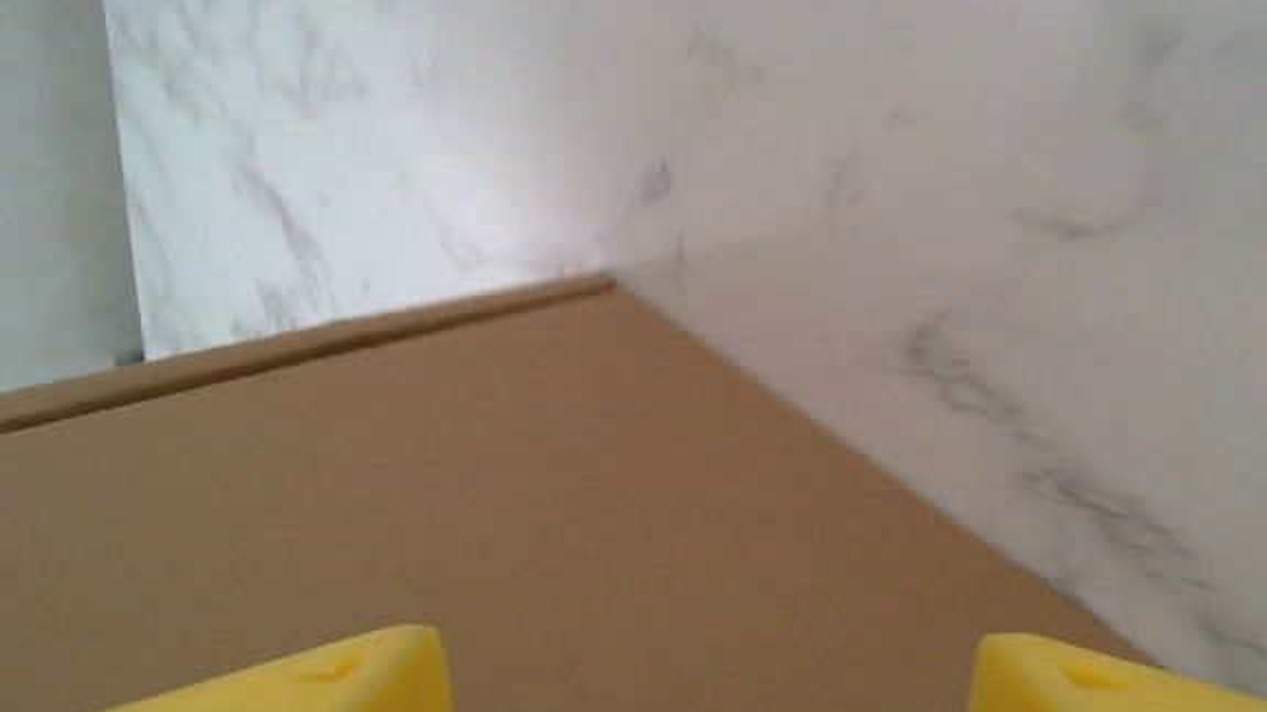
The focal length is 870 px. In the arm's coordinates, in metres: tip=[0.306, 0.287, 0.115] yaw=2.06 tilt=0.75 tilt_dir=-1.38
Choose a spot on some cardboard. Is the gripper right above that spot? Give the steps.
Cardboard: pixel (712, 627)
Spot straight below the gripper: (1069, 434)
Error right in the picture ≈ -0.032 m
Error up in the picture ≈ -0.024 m
Picture right, in the arm's axes = (cos(yaw), sin(yaw)) = (cos(2.06), sin(2.06)) = (-0.470, 0.883)
Picture up, in the arm's axes = (-sin(yaw), cos(yaw)) = (-0.883, -0.470)
Move = error right * picture right + error up * picture up = -0.032 * (-0.470, 0.883) + (-0.024) * (-0.883, -0.470) = (0.036, -0.017) m
Goal = tip + move = (0.306, 0.287) + (0.036, -0.017) = (0.342, 0.270) m
Length of the move = sqrt(0.036^2 + (-0.017)^2) = 0.040 m
Lined up (within 0.02 m)? 0.040 >= 0.02, so no
